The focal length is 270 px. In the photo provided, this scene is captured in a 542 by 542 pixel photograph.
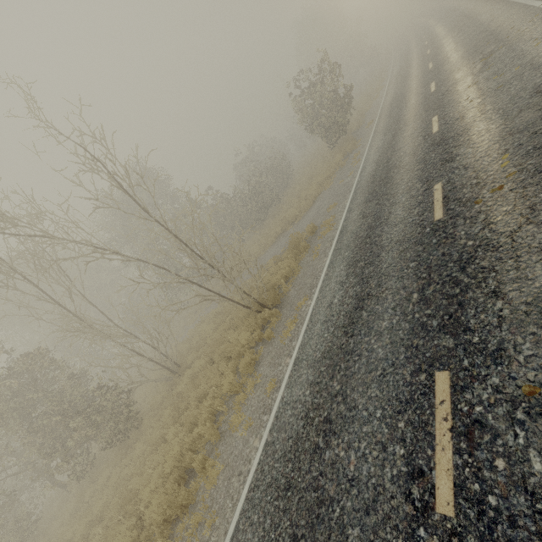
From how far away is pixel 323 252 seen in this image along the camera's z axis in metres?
10.2

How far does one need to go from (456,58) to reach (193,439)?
62.2ft

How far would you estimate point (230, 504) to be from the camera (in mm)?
5281

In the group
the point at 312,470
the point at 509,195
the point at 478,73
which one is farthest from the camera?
the point at 478,73

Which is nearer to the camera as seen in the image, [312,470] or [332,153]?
[312,470]

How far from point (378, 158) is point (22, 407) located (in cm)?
1922

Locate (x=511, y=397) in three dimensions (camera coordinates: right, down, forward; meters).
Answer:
(2.51, 1.32, 2.83)

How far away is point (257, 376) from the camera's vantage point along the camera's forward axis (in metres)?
7.65

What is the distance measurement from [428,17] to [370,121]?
28.5 metres

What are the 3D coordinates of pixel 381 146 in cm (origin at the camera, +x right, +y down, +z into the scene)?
(520, -587, 1274)

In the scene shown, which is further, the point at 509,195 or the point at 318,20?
the point at 318,20

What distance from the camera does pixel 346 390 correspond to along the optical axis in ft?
15.1

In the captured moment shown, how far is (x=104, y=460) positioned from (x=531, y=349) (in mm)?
17793

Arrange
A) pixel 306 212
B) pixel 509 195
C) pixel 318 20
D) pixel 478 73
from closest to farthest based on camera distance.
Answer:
pixel 509 195, pixel 478 73, pixel 306 212, pixel 318 20

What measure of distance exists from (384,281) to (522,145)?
145 inches

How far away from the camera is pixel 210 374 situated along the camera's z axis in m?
10.1

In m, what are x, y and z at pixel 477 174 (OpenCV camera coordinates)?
(4.35, -2.03, 5.71)

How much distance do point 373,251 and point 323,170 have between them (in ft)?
49.0

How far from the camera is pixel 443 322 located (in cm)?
401

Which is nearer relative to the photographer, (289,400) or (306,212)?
(289,400)

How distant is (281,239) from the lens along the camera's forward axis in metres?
17.9
